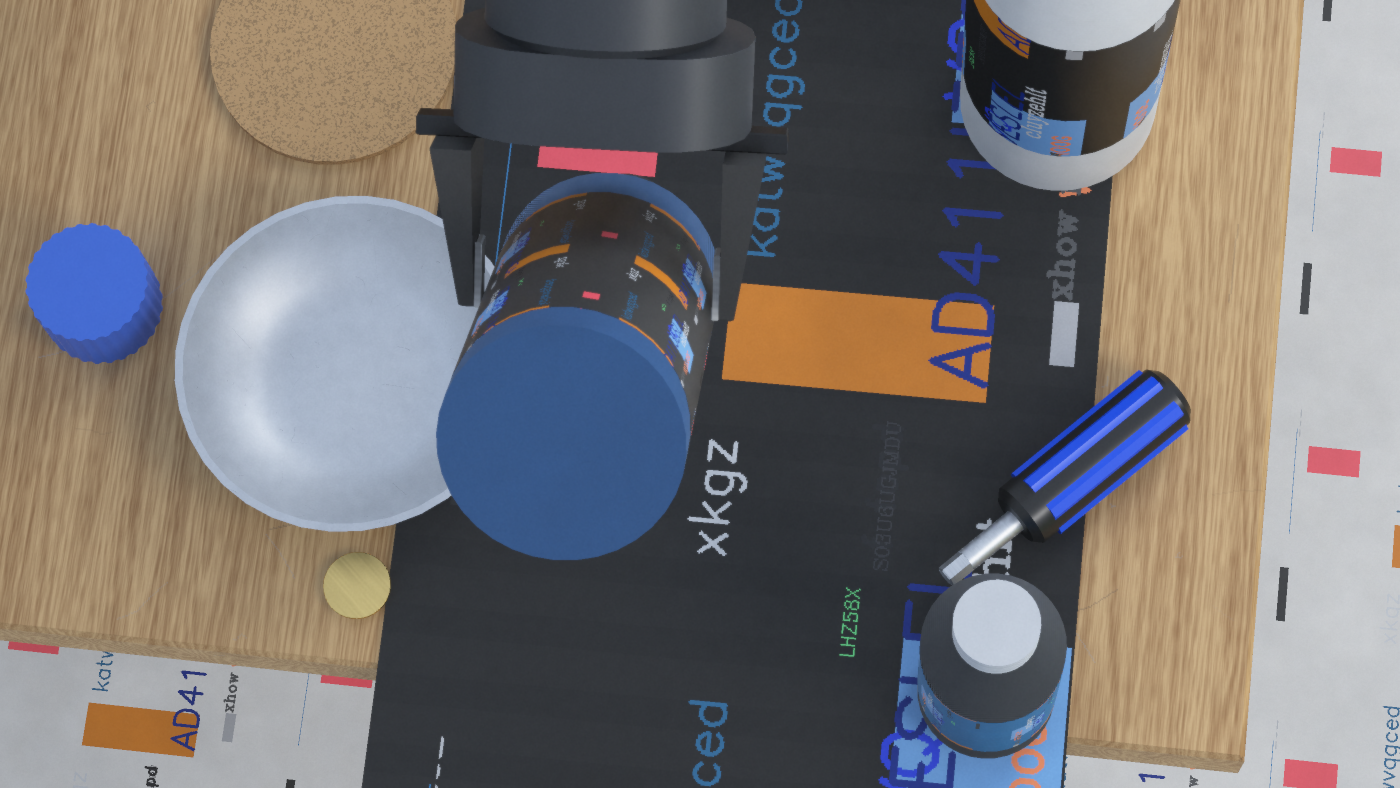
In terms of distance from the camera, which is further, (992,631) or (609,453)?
(992,631)

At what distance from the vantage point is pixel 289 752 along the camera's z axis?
7.428 feet

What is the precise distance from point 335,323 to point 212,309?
0.048 m

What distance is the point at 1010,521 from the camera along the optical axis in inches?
53.73

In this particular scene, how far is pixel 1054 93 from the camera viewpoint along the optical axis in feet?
4.318

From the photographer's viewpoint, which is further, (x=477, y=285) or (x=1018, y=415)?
(x=1018, y=415)

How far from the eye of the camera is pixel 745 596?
138.1 centimetres

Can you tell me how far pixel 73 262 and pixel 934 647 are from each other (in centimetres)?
36.7

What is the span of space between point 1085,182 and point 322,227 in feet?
0.959

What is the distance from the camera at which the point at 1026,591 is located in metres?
1.253

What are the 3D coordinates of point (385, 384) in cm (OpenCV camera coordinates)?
(-12.0, -0.4, 140.5)

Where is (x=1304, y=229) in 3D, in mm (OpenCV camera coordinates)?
(382, -104, 2325)

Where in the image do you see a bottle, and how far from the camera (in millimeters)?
[581,370], 972 millimeters

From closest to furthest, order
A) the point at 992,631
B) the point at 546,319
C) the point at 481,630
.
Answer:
the point at 546,319
the point at 992,631
the point at 481,630

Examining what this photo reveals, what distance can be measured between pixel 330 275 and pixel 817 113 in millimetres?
199

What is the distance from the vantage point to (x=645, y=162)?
142.9 centimetres

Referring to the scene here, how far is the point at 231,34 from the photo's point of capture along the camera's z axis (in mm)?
1447

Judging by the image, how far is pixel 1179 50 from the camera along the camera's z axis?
4.699ft
